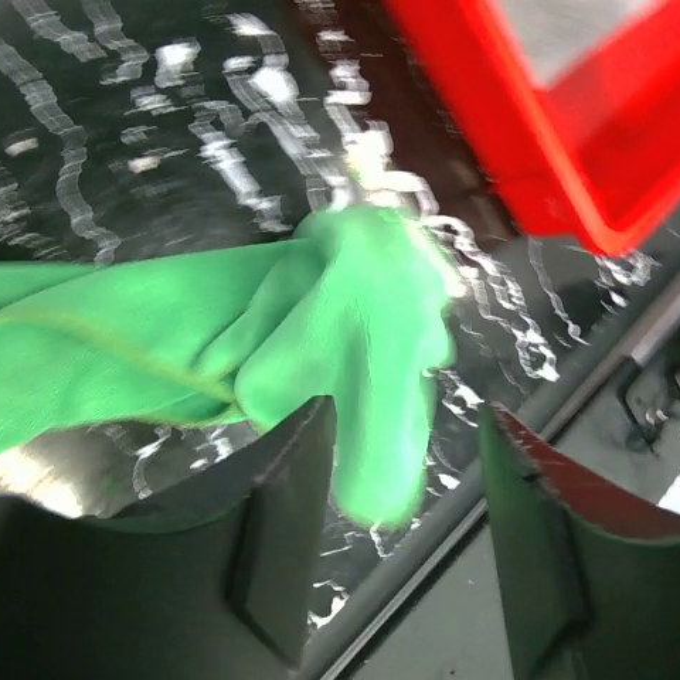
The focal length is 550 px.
> How deep is the green towel at [220, 336] relative to the fingertips, in the gripper's pointing direction?
Approx. 9.1 cm
> right of the claw: the green towel at [220, 336]?
No
